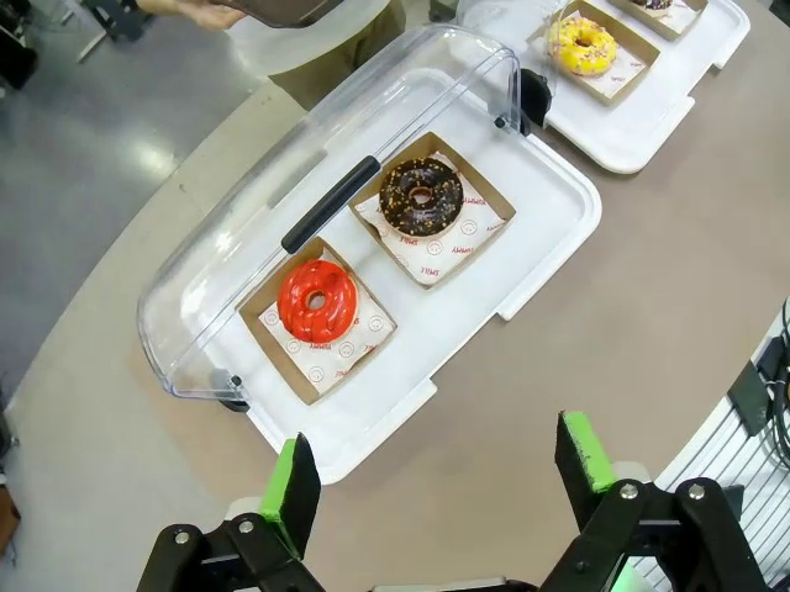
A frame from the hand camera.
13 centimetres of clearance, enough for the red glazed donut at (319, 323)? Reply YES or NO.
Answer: YES
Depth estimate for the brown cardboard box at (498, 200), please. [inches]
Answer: 18.5 inches
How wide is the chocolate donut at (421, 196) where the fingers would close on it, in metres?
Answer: 0.090 metres
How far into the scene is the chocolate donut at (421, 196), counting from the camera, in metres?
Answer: 0.481 metres
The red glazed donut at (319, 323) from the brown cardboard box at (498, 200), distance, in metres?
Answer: 0.234 metres
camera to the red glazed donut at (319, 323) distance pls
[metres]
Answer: 0.468 metres
